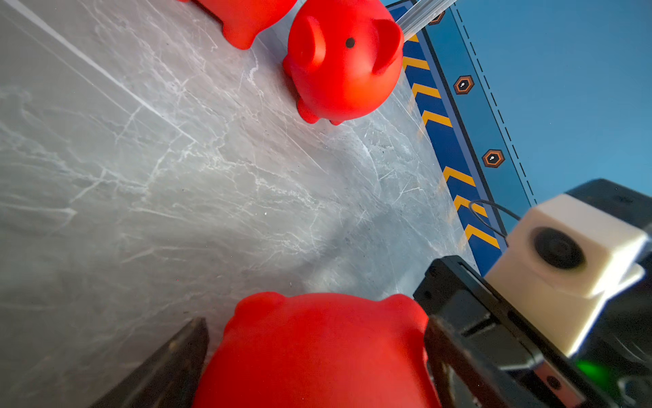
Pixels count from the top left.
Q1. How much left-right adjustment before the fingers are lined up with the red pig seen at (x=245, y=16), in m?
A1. 0.055 metres to the left, approximately.

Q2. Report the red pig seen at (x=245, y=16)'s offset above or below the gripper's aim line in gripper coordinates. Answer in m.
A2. Go 0.126 metres up.

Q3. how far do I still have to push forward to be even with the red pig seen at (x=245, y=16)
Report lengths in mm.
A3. Approx. 149 millimetres.

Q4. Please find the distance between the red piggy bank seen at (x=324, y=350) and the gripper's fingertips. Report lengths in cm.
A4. About 2.2 centimetres straight-line.

